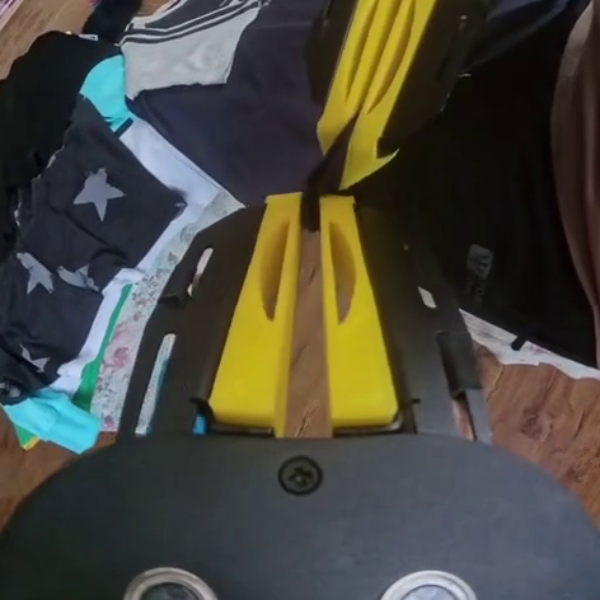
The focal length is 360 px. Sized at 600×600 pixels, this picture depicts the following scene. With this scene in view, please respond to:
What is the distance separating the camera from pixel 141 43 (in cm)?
55.2

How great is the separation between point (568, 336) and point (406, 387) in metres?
0.26

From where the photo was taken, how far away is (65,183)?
0.47 m

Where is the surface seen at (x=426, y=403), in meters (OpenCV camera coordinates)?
(0.024, 0.021, 0.068)

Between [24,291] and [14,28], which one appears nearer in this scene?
[24,291]

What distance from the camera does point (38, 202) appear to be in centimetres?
46.7

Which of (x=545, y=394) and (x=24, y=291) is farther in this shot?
(x=545, y=394)

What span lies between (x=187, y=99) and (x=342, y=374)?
493 millimetres

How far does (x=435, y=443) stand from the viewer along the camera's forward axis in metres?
0.06

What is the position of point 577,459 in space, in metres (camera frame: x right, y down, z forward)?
(0.735, 0.501, 0.788)

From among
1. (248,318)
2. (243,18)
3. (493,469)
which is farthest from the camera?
(243,18)

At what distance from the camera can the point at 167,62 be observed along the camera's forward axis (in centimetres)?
47.3

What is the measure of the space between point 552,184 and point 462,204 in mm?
75

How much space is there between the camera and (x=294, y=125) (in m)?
0.39

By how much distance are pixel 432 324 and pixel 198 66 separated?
1.746ft

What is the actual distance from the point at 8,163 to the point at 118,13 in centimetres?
43.9

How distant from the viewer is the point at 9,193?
542 millimetres

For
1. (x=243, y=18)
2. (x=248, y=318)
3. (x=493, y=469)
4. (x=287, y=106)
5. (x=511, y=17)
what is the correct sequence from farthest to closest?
1. (x=243, y=18)
2. (x=287, y=106)
3. (x=511, y=17)
4. (x=248, y=318)
5. (x=493, y=469)

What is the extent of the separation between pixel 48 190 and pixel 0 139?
0.35 m

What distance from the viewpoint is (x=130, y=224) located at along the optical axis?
1.644 feet

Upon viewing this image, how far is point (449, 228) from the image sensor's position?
27.8 centimetres

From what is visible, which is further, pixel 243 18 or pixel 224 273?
pixel 243 18

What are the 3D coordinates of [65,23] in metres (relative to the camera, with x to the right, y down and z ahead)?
(-0.858, -0.885, 0.831)
